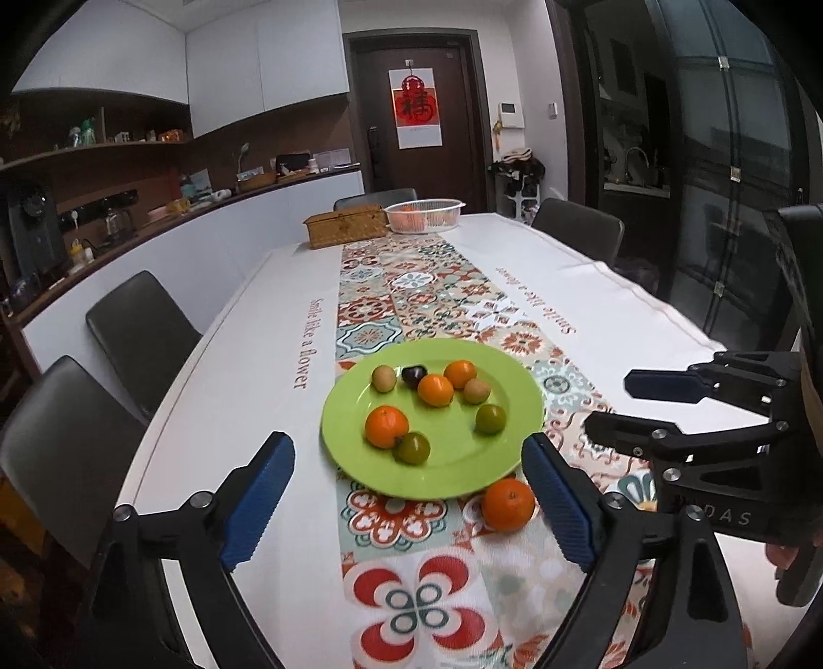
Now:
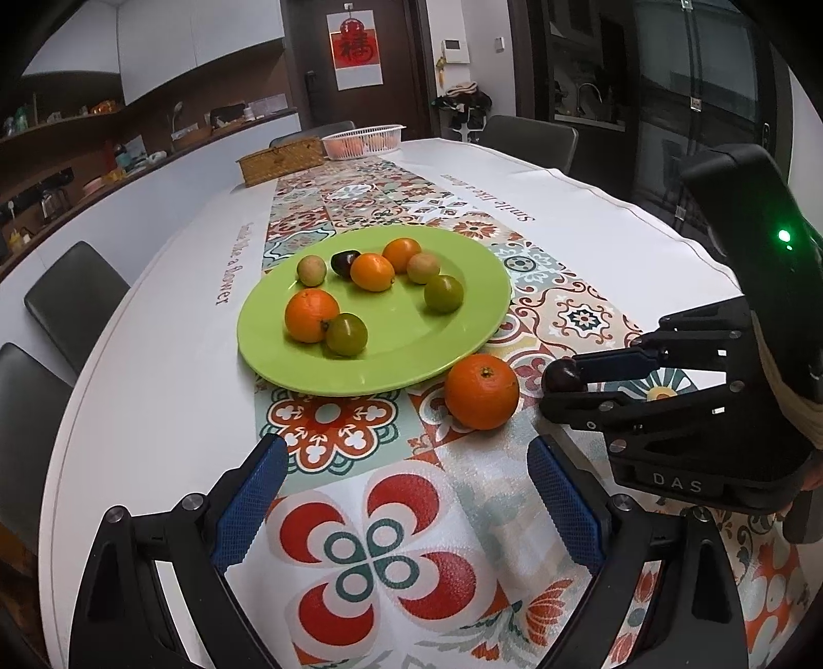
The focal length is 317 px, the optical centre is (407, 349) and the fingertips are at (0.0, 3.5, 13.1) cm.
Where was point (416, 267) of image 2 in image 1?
[471, 391]
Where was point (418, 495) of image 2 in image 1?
[455, 569]
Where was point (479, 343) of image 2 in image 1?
[513, 467]
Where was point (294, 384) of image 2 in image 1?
[372, 483]
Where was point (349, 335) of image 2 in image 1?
[416, 450]
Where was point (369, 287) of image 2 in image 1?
[431, 403]
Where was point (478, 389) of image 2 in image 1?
[505, 506]
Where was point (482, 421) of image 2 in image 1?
[505, 526]
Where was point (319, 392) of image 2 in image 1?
[390, 492]
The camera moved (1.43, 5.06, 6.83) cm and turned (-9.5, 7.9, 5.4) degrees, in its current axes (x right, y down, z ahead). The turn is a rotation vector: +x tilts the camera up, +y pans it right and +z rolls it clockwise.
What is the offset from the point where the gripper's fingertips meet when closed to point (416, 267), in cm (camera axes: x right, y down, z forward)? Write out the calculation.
Match in image 1: (471, 391)
Lens distortion: small
Without the rotation = (471, 391) rotated by (9.5, -7.9, -5.4) degrees = (427, 334)
Disparity in y = 334 - 267 = 67 px
Pixels from centre = 334 - 349 = -15 px
Depth = (focal length * move down - pixels from centre * move ahead) / disparity = (317 * 5.06 - (-15) * 6.83) / 67 = (1604.02 - (-102.45)) / 67 = 1706.47 / 67 = 25.5 cm
Right of the camera ≈ 0.7 cm
Down from the camera ≈ -6.8 cm
From the fingertips = (right, down, depth) - fingertips = (0.7, -6.8, 25.5) - (0.0, 3.5, 13.1) = (0.7, -10.3, 12.4) cm
Between the fingers? no
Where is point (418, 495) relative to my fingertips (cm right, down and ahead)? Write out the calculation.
Match in image 1: (455, 569)
Lens distortion: too large to triangulate
Depth by eye ≈ 14.4 cm
Right of the camera ≈ 0.5 cm
Down from the camera ≈ 7.1 cm
From the fingertips = (right, down, depth) - fingertips = (0.5, 7.1, 14.4) - (0.0, 3.5, 13.1) = (0.5, 3.6, 1.3) cm
Between the fingers? no
